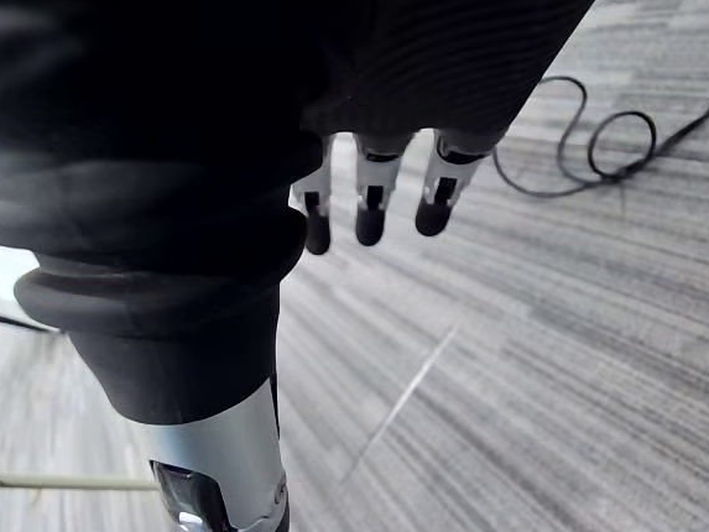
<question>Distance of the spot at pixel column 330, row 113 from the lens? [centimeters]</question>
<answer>around 8.7 cm</answer>
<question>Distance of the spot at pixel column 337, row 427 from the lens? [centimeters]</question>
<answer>around 65.1 cm</answer>
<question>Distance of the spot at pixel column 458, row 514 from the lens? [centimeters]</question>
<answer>around 46.9 cm</answer>
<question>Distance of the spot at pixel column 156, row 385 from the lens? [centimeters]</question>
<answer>around 6.1 cm</answer>
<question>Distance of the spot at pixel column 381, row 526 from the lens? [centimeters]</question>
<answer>around 52.4 cm</answer>
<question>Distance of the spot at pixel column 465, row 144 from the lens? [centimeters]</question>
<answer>around 12.1 cm</answer>
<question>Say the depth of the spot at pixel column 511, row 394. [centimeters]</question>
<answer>around 49.2 cm</answer>
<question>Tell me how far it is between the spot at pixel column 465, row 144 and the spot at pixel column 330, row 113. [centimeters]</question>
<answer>around 5.4 cm</answer>
